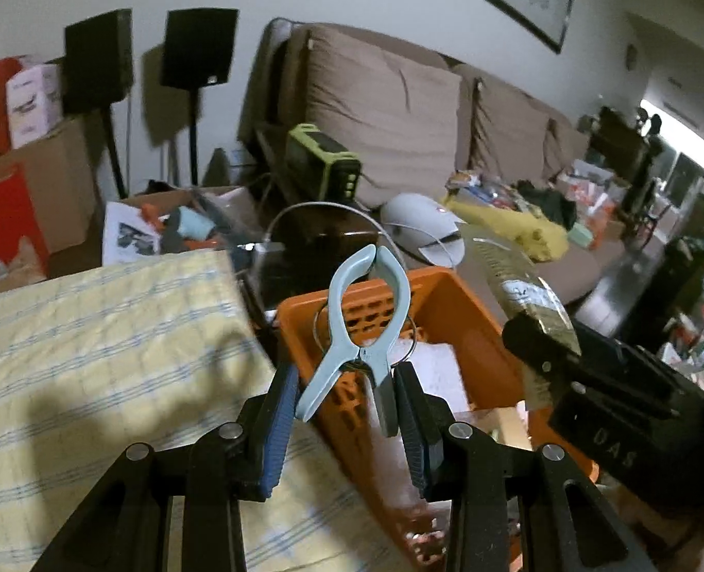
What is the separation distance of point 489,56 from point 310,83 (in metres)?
1.00

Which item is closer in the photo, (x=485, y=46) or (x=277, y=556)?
(x=277, y=556)

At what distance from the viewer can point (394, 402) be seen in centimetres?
11.0

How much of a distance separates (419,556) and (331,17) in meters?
1.26

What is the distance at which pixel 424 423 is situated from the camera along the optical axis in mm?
82

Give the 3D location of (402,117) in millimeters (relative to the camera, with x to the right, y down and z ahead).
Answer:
(147, -479, 809)

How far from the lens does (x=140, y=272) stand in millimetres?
269

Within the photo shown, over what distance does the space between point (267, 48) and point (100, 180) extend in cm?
66.3

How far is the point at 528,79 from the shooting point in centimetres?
127.6

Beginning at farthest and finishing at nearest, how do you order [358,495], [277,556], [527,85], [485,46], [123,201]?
[527,85]
[485,46]
[123,201]
[358,495]
[277,556]

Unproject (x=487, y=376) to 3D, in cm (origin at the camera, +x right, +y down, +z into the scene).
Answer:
(16.8, 11.1, 35.7)

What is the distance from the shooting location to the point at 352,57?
0.69m

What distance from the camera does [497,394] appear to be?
343mm

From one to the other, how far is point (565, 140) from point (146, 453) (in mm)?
1884

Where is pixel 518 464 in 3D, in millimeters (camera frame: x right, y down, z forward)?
(45, 47, 67)

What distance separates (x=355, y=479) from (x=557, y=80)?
227.4cm

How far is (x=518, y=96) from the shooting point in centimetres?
109.0

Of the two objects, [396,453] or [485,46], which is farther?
[485,46]

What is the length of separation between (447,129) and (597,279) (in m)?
0.87

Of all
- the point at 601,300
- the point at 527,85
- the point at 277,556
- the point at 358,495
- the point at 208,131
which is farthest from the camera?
the point at 601,300

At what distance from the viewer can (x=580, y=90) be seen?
5.042 ft

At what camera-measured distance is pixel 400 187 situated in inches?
33.12

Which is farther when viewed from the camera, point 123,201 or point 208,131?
point 208,131
